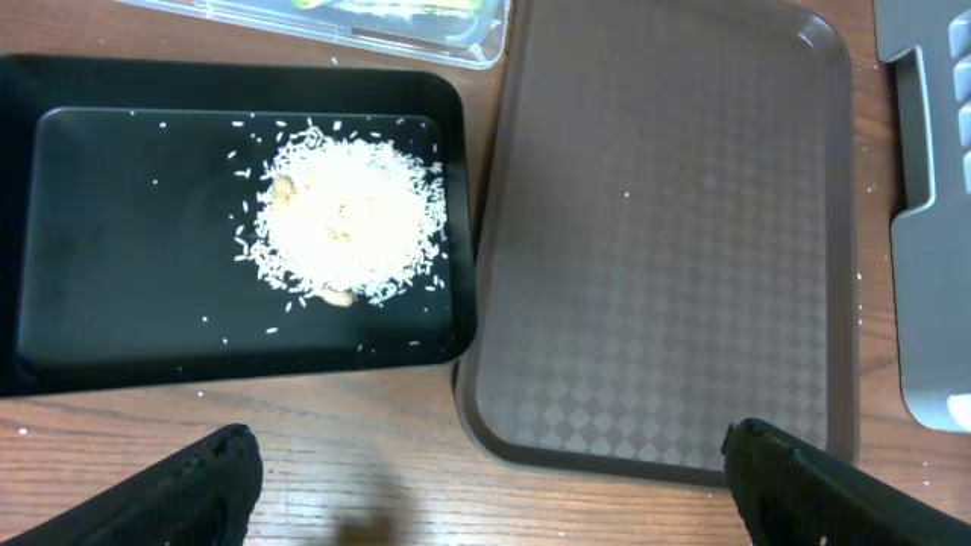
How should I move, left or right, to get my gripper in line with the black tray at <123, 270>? left
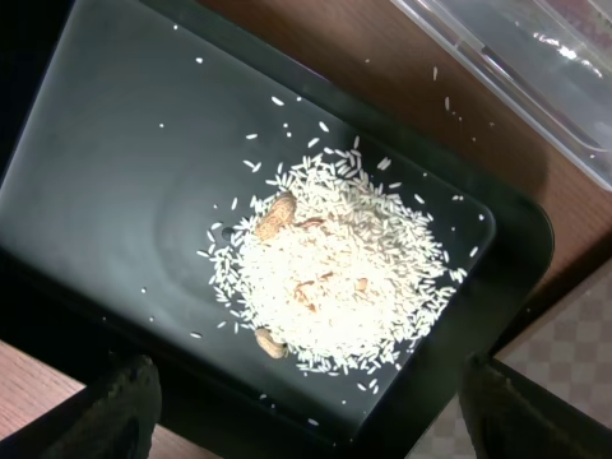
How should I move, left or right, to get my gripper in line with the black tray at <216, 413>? left
